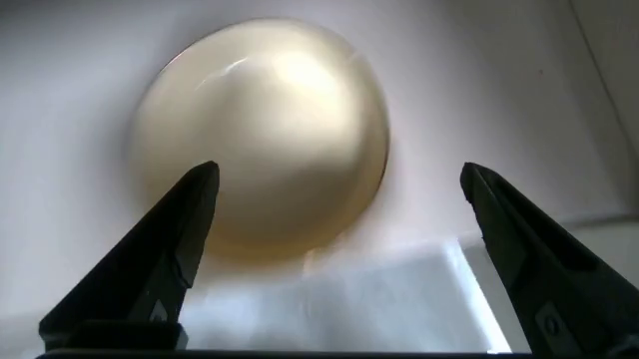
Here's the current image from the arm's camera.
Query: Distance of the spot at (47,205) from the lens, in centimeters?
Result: The depth is 21.4 centimeters.
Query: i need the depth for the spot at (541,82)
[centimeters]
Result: 18.6 centimeters.
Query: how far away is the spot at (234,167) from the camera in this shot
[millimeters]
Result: Roughly 204 millimeters from the viewpoint.
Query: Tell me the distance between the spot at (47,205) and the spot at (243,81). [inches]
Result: About 6.1 inches apart.
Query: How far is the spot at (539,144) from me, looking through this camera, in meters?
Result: Approximately 0.181 meters.
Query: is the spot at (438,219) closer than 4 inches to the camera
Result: no
